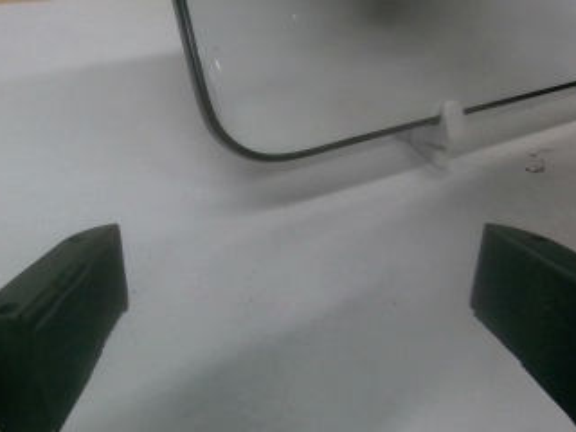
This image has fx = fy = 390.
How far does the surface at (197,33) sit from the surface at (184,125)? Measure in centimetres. 7.7 centimetres
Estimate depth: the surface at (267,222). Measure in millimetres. 181 millimetres
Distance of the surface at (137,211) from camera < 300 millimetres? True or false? True
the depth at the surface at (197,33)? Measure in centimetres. 15.0 centimetres
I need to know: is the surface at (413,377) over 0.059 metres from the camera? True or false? True
